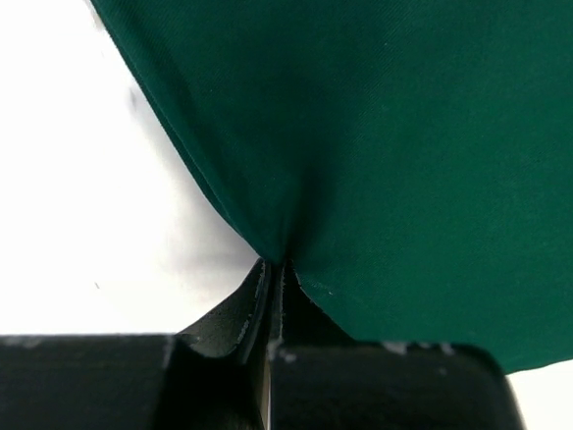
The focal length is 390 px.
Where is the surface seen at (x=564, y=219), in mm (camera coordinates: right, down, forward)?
(111, 2, 151)

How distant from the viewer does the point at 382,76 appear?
0.377 feet

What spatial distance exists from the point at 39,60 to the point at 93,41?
17 mm

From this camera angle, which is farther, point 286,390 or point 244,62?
point 244,62

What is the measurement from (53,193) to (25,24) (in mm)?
52

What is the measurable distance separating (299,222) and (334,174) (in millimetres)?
21

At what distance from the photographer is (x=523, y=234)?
154mm

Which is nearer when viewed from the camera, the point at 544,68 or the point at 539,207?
the point at 544,68

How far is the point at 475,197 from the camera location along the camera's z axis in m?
0.143

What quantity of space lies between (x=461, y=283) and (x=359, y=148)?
0.275 feet

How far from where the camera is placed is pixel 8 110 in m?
0.114

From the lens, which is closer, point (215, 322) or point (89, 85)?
point (215, 322)

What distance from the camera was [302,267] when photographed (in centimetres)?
14.9

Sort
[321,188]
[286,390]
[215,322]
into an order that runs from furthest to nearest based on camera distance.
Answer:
[321,188] > [215,322] > [286,390]

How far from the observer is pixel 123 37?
0.336ft

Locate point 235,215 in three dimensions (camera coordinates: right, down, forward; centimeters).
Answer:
(-1.7, 0.0, 13.2)

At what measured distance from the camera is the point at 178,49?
106mm

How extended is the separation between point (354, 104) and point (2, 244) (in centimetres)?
13.3

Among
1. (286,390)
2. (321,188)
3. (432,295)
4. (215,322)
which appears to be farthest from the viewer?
(432,295)

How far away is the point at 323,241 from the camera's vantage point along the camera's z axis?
14.5cm

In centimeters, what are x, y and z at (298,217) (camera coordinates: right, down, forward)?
(0.4, 0.1, 13.7)

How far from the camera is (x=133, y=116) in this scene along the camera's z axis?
0.386 ft

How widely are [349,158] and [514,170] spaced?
0.206 ft
